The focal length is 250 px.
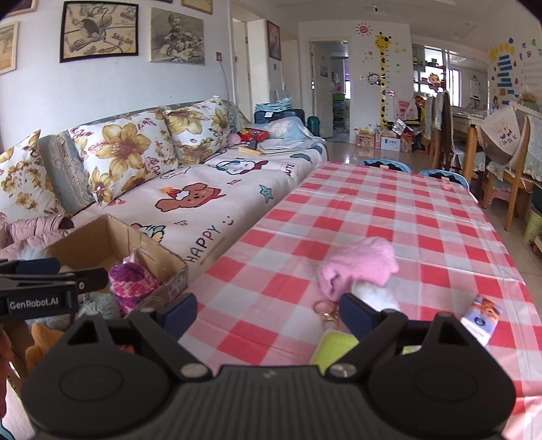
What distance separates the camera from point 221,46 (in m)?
1.720

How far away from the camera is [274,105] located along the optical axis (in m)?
1.829

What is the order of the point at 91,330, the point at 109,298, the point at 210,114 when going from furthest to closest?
the point at 210,114
the point at 109,298
the point at 91,330

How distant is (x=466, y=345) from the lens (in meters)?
0.058

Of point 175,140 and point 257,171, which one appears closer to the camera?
point 257,171

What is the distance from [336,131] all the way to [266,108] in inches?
134.52

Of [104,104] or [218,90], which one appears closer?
[104,104]

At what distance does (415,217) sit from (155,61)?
1.651m

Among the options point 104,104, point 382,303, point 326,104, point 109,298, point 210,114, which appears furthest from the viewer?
point 326,104

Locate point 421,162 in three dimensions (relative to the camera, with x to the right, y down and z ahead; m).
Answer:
(2.069, -1.023, 2.900)

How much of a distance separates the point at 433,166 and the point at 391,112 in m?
1.839

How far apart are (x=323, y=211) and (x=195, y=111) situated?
43.92 inches

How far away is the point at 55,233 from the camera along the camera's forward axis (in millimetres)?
433

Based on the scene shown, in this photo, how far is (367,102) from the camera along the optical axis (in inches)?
135.35

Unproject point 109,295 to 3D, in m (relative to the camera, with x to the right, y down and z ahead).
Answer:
(-0.231, 0.083, 0.306)

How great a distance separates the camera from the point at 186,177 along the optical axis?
113.1cm

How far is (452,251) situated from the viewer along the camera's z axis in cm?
39.2

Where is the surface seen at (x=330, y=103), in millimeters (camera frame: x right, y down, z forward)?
(1171, -2620, 4326)

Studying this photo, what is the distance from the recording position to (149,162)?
1022mm

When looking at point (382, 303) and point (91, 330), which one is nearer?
point (91, 330)

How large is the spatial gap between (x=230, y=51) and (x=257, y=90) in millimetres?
882

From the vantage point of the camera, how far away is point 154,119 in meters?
1.053

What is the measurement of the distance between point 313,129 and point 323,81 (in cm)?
301.6
